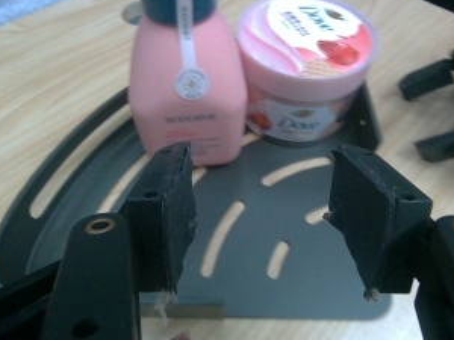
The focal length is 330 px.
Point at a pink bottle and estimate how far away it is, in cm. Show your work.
Position in the image: (186, 92)
Endpoints: (130, 71), (242, 71)
Size in the image = 242 − 130 = 112 px
Real size ≈ 6.2 cm
Depth = focal length × real size ÷ size in the image = 330 × 6.2 ÷ 112 = 18.3 cm
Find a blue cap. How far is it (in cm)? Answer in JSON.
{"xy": [158, 3], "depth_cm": 15.0}
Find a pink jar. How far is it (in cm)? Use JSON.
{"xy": [307, 43], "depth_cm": 21.7}
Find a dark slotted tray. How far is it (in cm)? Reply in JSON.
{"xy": [317, 289], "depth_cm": 19.7}
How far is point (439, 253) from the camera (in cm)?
6.6
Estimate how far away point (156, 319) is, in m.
0.188
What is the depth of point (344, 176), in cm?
9.7
